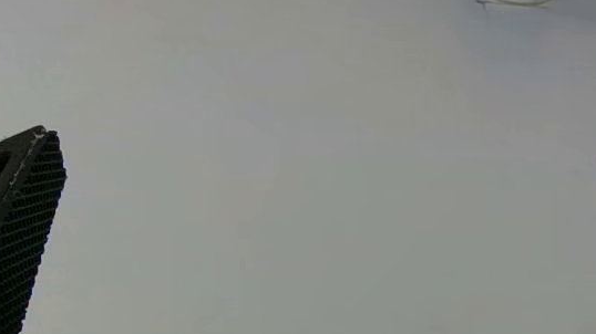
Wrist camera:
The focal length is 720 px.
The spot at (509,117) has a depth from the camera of 394 millimetres.
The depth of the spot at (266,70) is 416 millimetres.
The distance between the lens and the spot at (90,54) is 416 millimetres.
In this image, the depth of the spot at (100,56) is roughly 415 millimetres.
